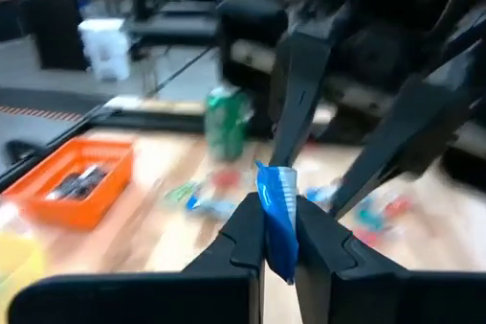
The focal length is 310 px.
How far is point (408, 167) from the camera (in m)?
0.158
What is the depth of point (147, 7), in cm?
95.2
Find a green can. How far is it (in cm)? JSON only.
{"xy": [225, 100], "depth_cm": 49.2}
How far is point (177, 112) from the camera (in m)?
0.694
